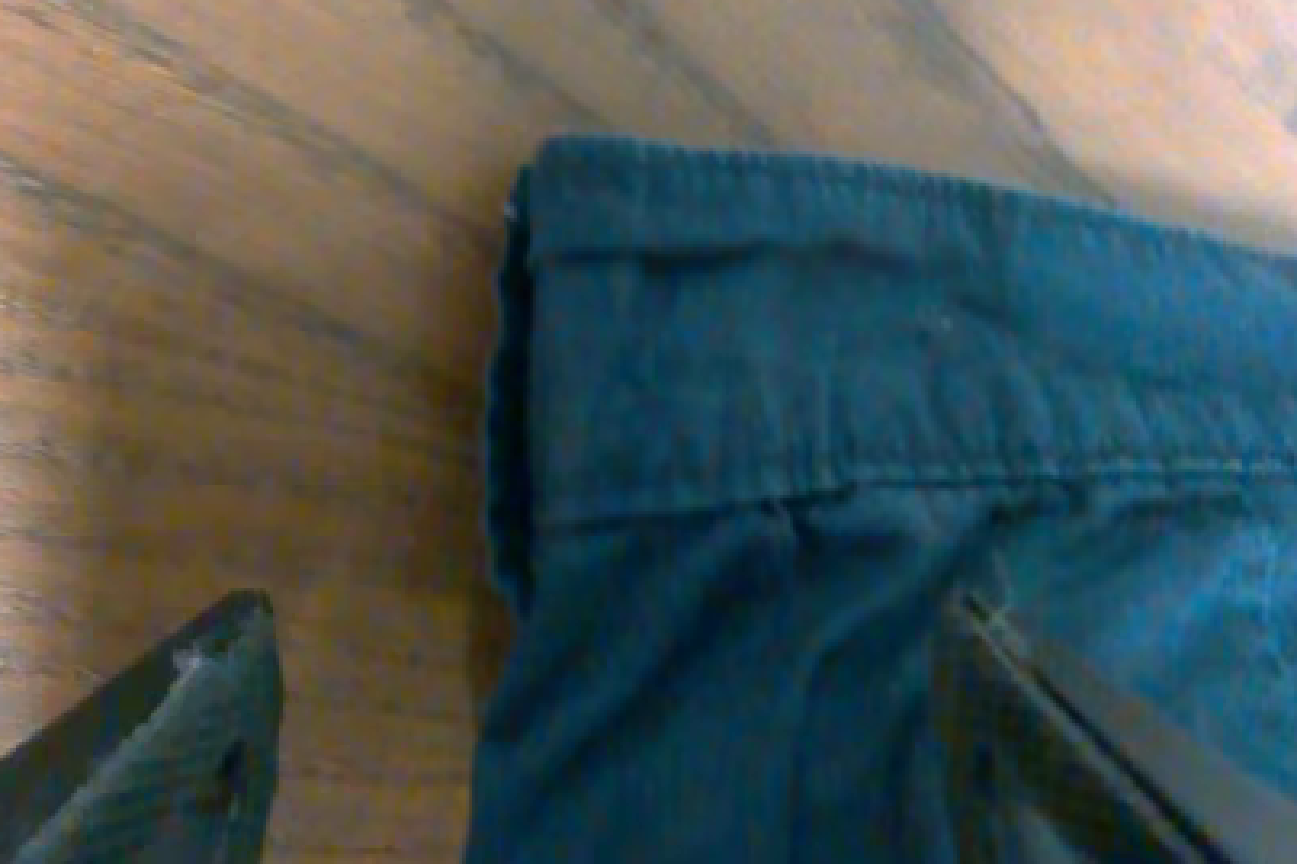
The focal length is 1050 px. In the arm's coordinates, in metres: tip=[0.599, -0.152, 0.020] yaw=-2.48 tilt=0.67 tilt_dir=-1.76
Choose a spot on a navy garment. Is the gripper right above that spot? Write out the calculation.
Navy garment: at (881, 387)
Going straight down, the gripper lands at: (503, 611)
Gap right in the image ≈ 0.049 m
Gap up in the image ≈ 0.023 m
Image right, in the arm's axes = (cos(yaw), sin(yaw)) = (cos(-2.48), sin(-2.48)) = (-0.789, -0.614)
Image up, in the arm's axes = (-sin(yaw), cos(yaw)) = (0.614, -0.789)
Move = gap right · image right + gap up · image up = 0.049 · (-0.789, -0.614) + 0.023 · (0.614, -0.789) = (-0.025, -0.048) m
New position = tip + move = (0.599, -0.152) + (-0.025, -0.048) = (0.574, -0.200) m
Length of the move = √((-0.025)² + (-0.048)²) = 0.054 m
Lined up (within 0.02 m)? 0.054 ≥ 0.02, so no
